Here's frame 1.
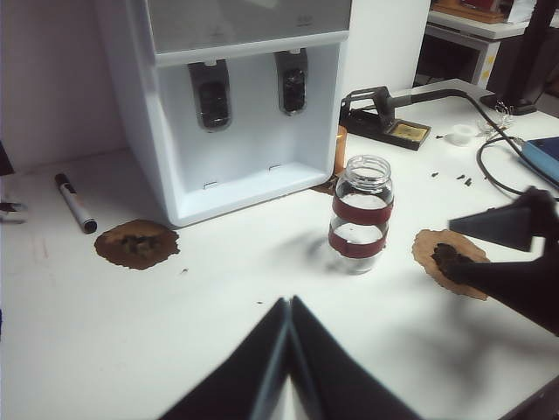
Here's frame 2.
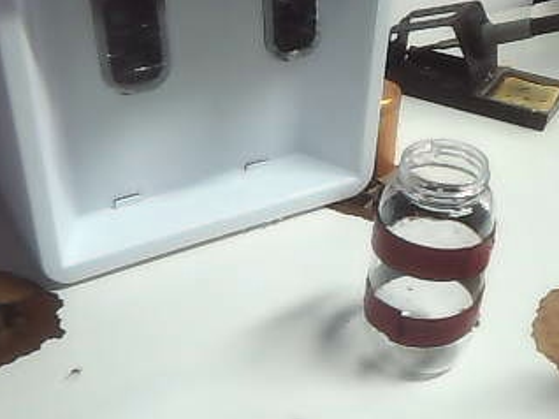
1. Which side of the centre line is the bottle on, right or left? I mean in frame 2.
right
